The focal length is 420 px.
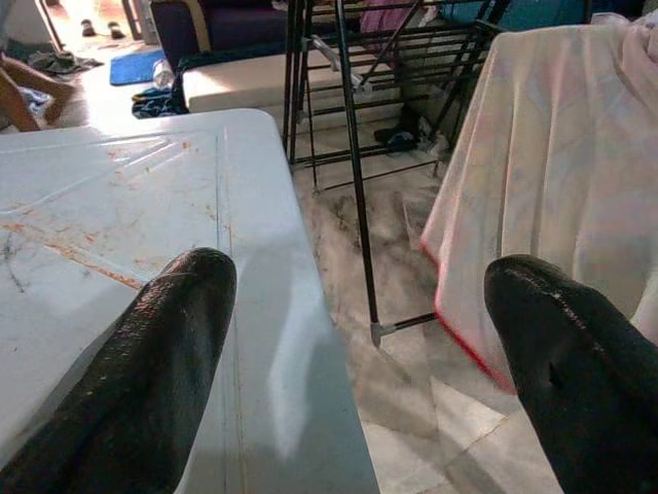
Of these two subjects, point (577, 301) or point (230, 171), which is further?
point (230, 171)

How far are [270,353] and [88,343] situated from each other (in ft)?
0.17

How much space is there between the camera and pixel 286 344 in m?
0.12

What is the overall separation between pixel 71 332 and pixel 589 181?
17.59 inches

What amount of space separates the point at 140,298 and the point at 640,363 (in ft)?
0.26

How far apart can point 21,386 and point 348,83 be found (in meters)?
0.75

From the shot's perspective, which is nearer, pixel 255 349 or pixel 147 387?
pixel 147 387

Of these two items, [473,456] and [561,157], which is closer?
[561,157]

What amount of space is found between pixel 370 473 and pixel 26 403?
0.278ft

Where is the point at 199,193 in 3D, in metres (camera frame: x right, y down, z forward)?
(-0.061, -0.024, 0.191)

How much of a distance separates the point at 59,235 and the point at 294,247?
95mm

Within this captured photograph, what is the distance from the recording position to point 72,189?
0.20m

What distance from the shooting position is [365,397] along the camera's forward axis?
2.811ft

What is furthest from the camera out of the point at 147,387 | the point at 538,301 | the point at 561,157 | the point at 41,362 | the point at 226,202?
the point at 561,157

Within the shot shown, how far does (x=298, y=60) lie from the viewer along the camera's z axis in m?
1.07

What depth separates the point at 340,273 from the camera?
1138mm

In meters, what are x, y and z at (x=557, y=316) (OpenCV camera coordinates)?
(0.040, 0.012, 0.074)

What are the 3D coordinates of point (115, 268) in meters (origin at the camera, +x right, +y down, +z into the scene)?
(-0.076, 0.007, 0.146)

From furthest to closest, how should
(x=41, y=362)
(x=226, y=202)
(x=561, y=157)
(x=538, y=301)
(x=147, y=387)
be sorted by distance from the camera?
1. (x=561, y=157)
2. (x=226, y=202)
3. (x=41, y=362)
4. (x=538, y=301)
5. (x=147, y=387)

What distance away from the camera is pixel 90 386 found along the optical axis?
2.27 inches

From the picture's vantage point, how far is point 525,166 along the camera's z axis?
1.479 ft

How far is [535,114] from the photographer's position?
0.44m

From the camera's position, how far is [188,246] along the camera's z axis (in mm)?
158
